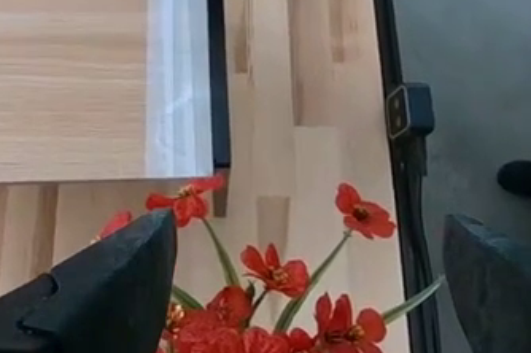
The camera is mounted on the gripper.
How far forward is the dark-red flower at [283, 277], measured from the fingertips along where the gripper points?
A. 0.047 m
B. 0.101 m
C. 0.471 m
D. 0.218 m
B
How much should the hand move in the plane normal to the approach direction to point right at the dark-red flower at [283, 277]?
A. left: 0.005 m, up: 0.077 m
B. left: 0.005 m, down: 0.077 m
B
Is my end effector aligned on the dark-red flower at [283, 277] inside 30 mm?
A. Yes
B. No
B
